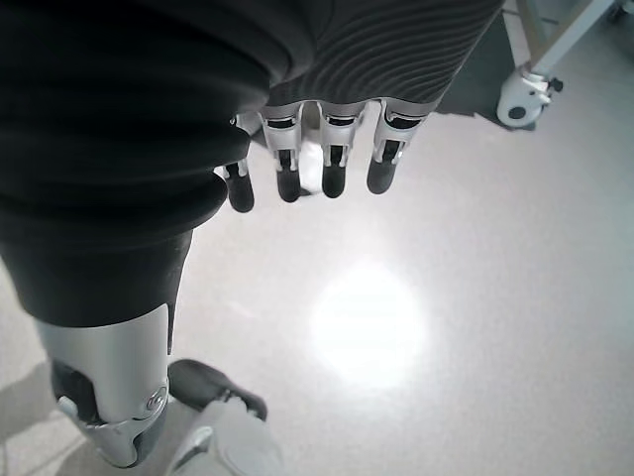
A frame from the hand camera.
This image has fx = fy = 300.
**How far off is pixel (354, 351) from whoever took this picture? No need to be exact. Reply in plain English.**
Pixel (354, 351) sits about 57 cm away.

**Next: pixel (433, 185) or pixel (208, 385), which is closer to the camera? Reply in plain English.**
Pixel (208, 385) is in front.

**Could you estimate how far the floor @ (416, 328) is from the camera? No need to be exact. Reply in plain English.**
59 cm from the camera.

